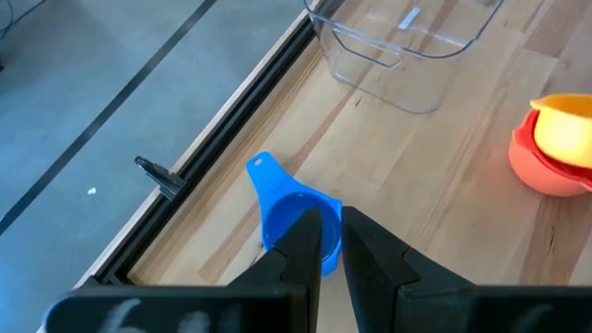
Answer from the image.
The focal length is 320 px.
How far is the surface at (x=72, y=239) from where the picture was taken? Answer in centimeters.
141.7 cm
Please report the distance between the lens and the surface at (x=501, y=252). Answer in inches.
11.2 in
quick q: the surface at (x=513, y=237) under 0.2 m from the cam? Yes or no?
no
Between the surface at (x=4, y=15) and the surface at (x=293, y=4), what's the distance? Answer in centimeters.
210.3 cm
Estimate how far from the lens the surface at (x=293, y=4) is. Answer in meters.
1.660 m
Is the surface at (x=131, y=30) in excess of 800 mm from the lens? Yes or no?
yes
